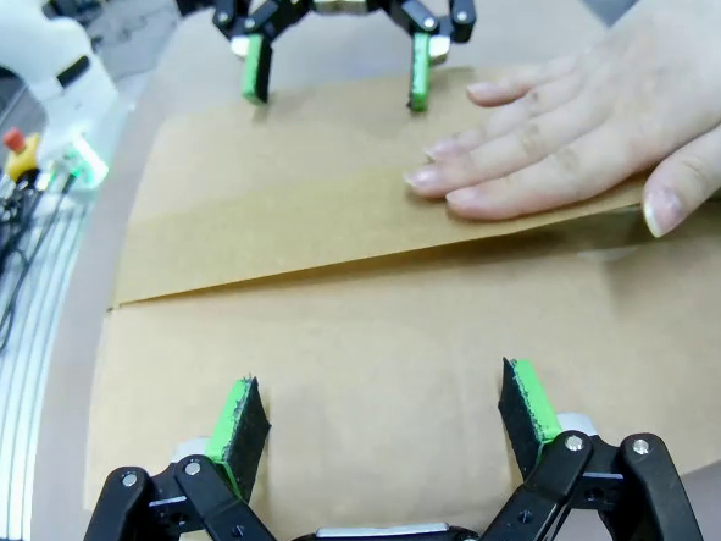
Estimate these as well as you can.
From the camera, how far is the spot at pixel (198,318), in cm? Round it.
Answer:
Estimated at 18 cm.
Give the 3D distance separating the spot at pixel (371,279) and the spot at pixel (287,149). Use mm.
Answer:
The distance is about 93 mm.
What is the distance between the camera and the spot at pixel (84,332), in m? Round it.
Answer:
0.31 m.
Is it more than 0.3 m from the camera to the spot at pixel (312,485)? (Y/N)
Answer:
N
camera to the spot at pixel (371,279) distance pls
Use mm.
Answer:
177 mm or so.
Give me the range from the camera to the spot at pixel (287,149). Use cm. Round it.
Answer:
Close to 23 cm.
